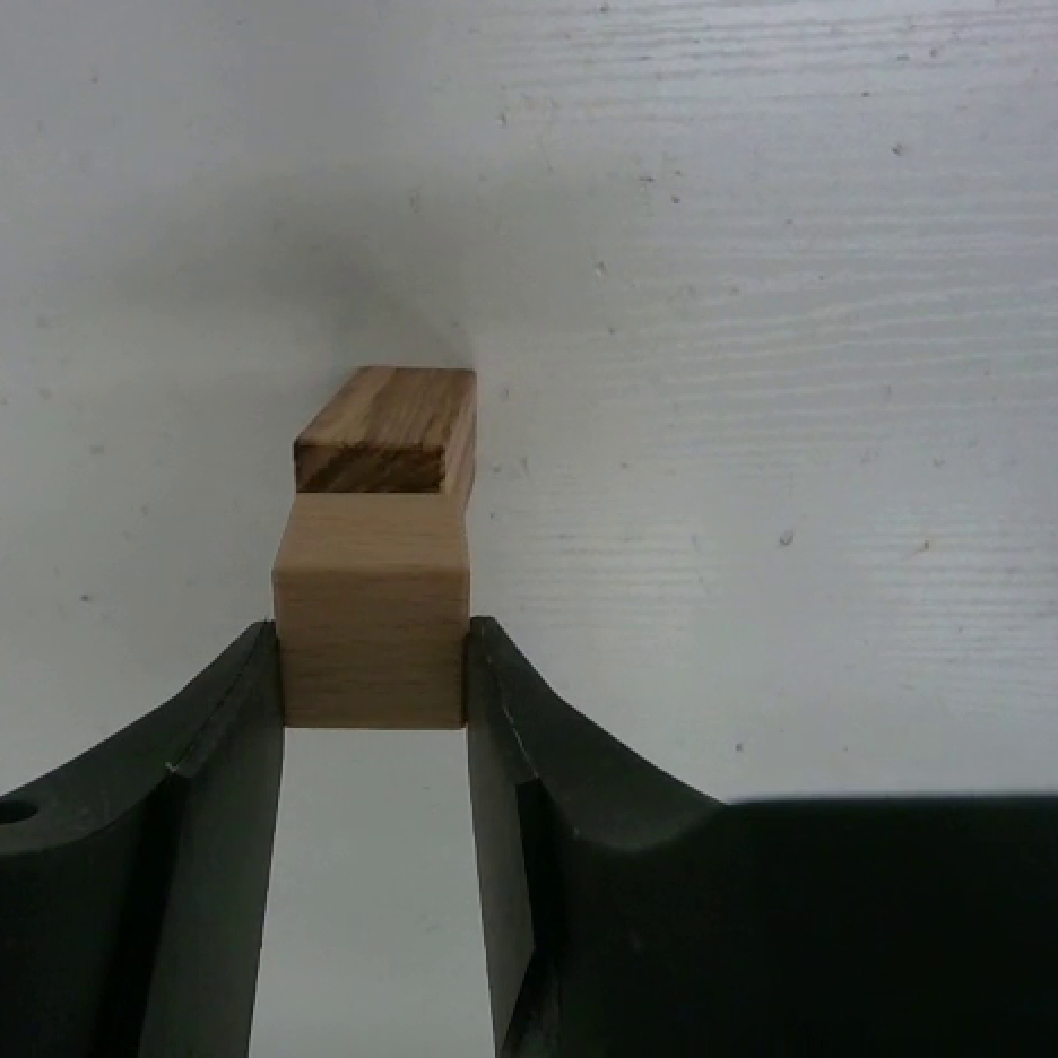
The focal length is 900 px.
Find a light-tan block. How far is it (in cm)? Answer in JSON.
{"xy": [371, 606], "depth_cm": 13.8}
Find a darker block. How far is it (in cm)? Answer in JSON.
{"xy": [387, 432], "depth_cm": 17.3}
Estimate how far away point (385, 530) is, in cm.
14.8
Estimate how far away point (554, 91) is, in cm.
19.1
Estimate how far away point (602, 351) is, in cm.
21.1
